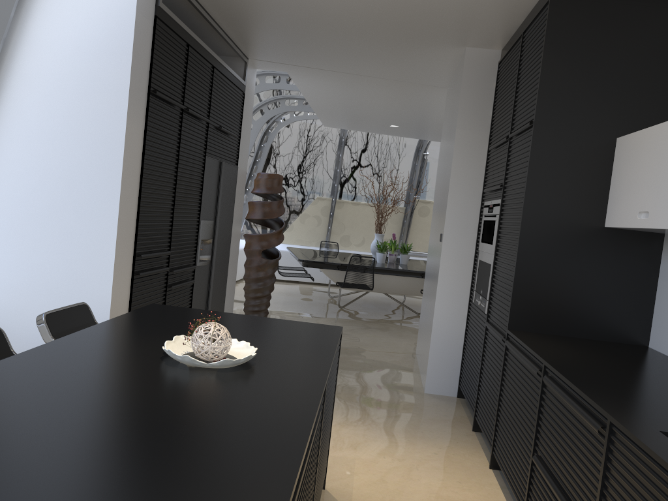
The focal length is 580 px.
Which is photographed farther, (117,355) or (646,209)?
(646,209)

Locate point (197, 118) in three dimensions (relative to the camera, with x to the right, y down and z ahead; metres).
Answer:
(-1.09, -1.06, 4.65)

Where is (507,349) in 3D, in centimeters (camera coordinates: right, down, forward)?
(103, 59, 343)

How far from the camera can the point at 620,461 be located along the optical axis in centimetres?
185

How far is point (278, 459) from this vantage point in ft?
4.29

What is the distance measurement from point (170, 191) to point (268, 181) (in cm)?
261

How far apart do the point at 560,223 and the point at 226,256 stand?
348 centimetres

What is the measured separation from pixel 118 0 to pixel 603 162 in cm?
299

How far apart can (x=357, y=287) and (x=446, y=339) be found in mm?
3105

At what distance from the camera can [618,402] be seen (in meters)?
2.09

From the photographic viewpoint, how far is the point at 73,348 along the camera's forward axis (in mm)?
2031

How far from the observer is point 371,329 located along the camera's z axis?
7.52m

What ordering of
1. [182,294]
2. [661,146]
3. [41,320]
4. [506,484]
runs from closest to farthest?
[41,320] < [661,146] < [506,484] < [182,294]

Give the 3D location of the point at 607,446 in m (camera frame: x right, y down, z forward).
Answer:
(0.91, 0.65, 1.93)

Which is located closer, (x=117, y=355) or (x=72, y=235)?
(x=117, y=355)

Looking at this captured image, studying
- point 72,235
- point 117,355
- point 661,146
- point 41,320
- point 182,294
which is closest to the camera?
point 117,355

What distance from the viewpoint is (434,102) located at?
7.02 m

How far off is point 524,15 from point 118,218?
118 inches

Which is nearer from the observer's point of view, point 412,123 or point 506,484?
point 506,484

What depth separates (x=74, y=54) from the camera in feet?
11.4

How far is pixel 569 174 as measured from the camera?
3.36 metres

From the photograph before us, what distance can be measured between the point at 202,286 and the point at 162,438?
3.96 meters

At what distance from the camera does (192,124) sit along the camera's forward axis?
454cm
